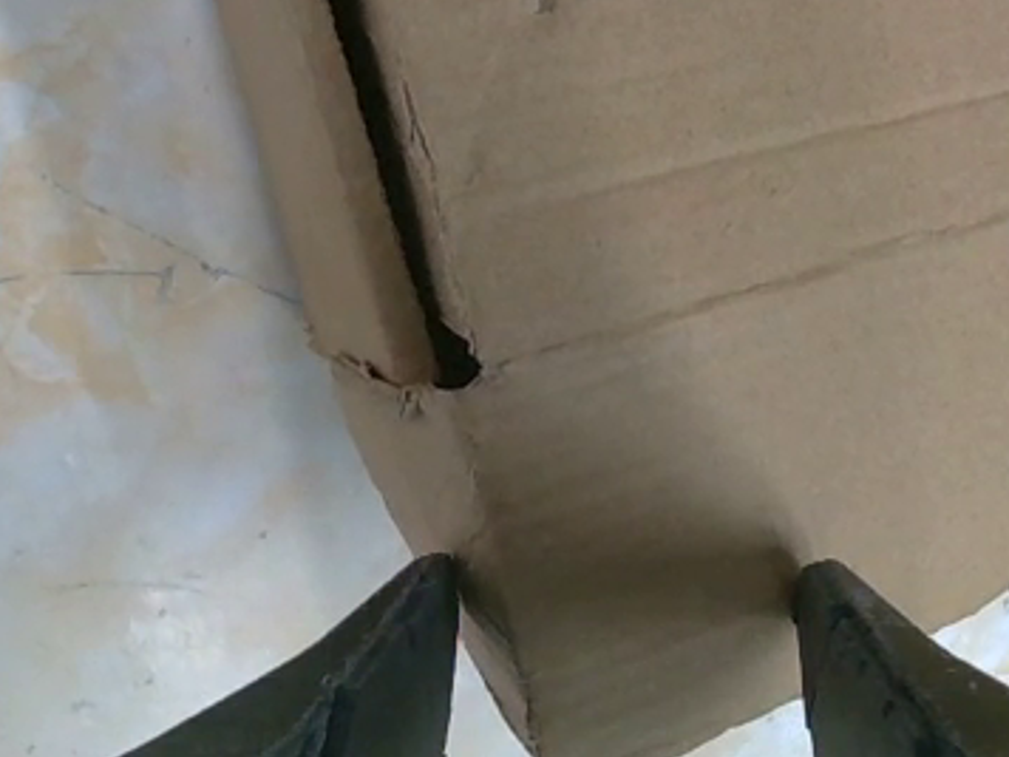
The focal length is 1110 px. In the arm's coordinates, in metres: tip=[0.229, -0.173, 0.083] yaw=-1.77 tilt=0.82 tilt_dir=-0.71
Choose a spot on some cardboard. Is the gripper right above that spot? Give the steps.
Cardboard: pixel (919, 174)
Spot straight below the gripper: (641, 589)
Offset right in the image ≈ 0.040 m
Offset up in the image ≈ 0.055 m
Image right, in the arm's axes = (cos(yaw), sin(yaw)) = (cos(-1.77), sin(-1.77)) = (-0.198, -0.980)
Image up, in the arm's axes = (-sin(yaw), cos(yaw)) = (0.980, -0.198)
Move = offset right * image right + offset up * image up = 0.040 * (-0.198, -0.980) + 0.055 * (0.980, -0.198) = (0.046, -0.050) m
Goal = tip + move = (0.229, -0.173) + (0.046, -0.050) = (0.275, -0.223) m
Length of the move = sqrt(0.046^2 + (-0.050)^2) = 0.068 m
Lined up (within 0.02 m)? 0.068 >= 0.02, so no
